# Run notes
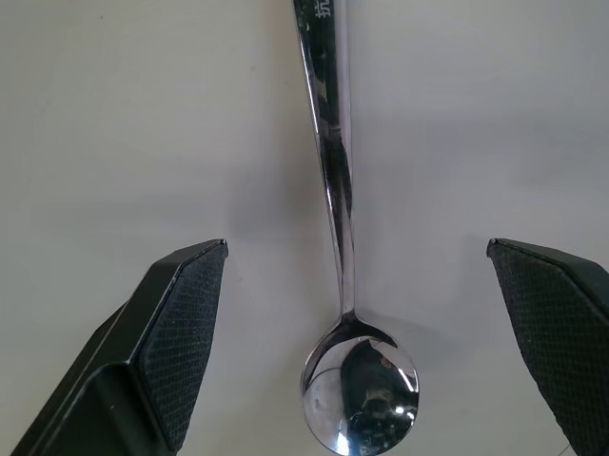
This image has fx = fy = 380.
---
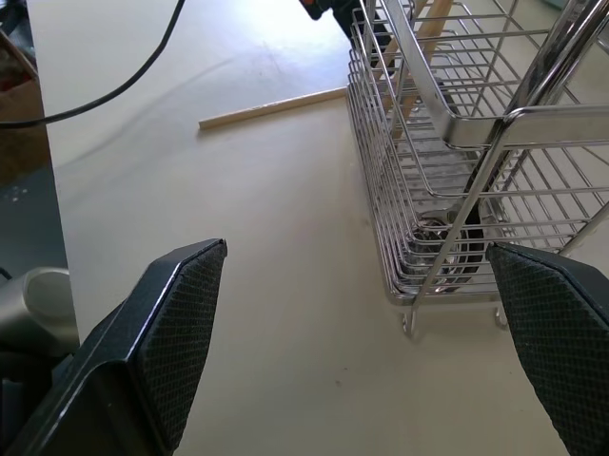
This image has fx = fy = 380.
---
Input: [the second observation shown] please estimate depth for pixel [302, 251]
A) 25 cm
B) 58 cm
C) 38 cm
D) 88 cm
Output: A
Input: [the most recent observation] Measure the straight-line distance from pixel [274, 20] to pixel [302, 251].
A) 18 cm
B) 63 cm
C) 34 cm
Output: C
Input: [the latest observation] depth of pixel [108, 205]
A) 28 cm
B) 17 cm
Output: A
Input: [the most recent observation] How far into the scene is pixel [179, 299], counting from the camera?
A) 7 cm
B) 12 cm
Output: A
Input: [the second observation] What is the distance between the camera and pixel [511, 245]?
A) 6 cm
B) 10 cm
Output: B
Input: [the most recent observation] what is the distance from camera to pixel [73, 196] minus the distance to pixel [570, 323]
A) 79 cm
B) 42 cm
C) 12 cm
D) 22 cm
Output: D
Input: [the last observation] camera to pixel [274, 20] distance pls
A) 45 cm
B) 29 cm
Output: A
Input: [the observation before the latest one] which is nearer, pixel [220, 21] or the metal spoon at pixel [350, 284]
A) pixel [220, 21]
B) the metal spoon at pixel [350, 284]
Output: A
